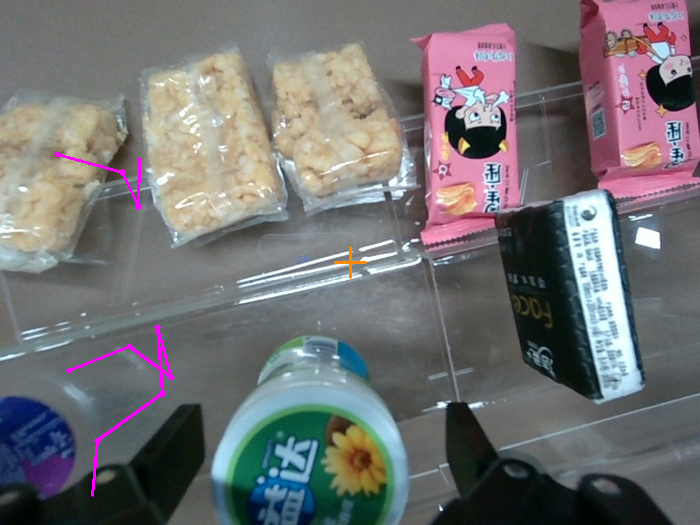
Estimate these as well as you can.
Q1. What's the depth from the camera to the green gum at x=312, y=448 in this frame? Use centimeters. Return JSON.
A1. {"estimate_cm": 11.4}

